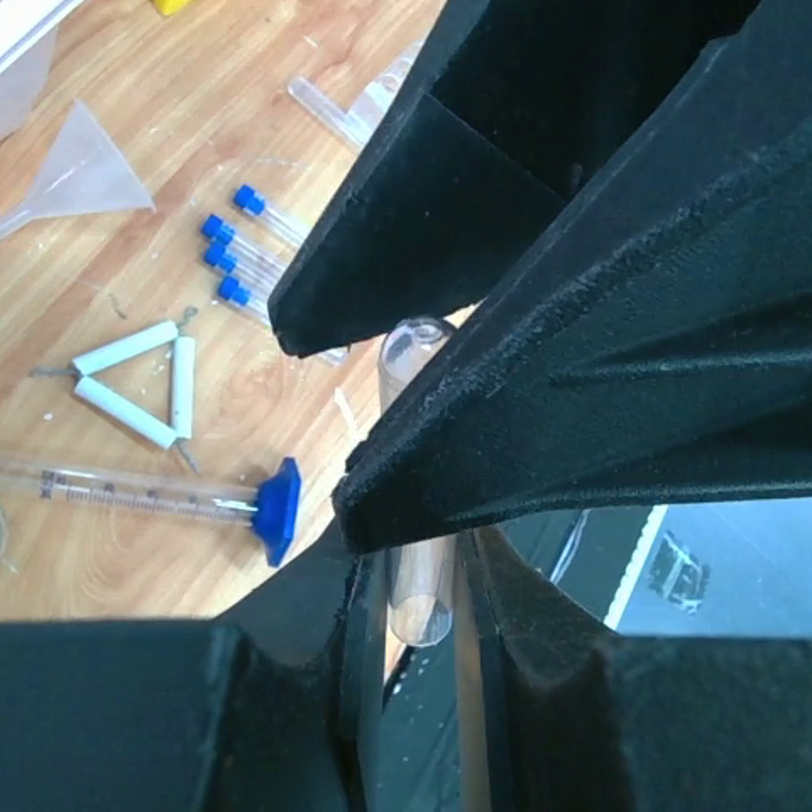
**What is the fingertip distance to the funnel at (87, 181)?
[A] 32cm
[B] 18cm
[C] 59cm**
A

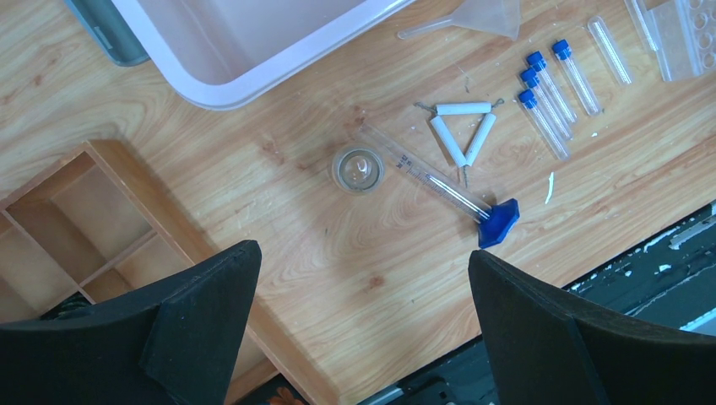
**What is the fingertip distance to the funnel?
[A] 19cm
[B] 30cm**
B

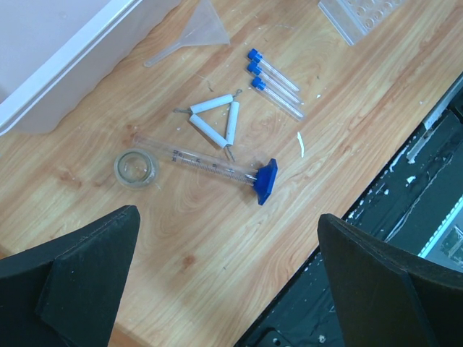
**What is the fingertip distance to the funnel?
[A] 15cm
[B] 126cm
[C] 31cm
[D] 62cm**
C

